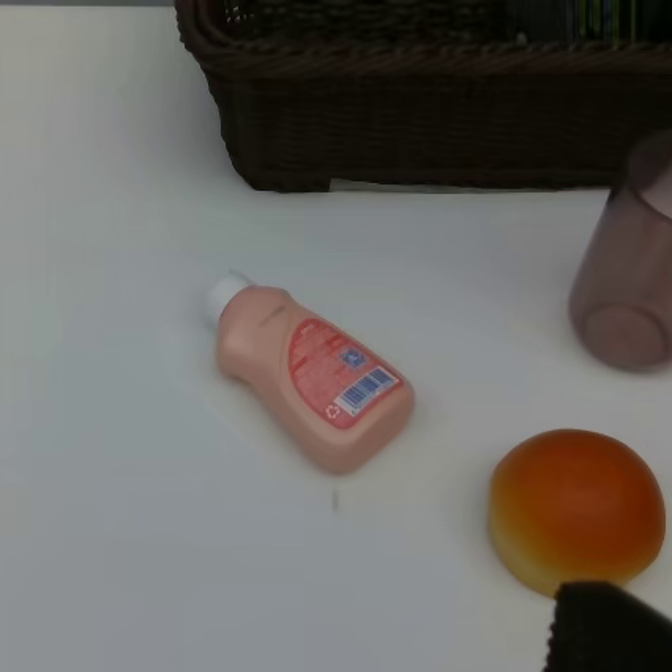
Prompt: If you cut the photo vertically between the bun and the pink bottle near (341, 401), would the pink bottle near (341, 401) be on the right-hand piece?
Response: No.

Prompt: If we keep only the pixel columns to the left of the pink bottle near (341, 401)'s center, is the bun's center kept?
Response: No.

